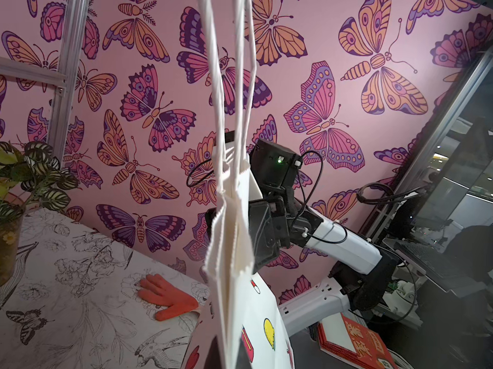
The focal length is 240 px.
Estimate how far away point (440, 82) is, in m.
0.596
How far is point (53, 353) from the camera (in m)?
0.470
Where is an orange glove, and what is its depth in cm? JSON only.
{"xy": [159, 292], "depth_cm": 68.8}
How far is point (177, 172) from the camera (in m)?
0.767
